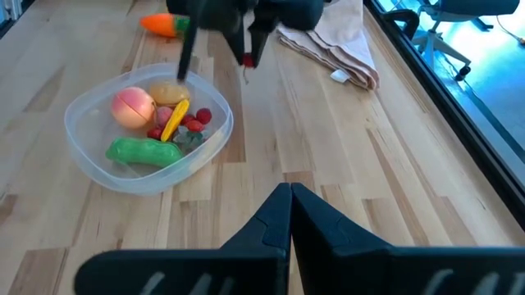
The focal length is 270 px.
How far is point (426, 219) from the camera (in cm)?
30.8
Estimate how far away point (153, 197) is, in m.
0.298
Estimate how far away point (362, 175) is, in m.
0.337
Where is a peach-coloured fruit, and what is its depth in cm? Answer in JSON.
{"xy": [134, 106], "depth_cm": 31.5}
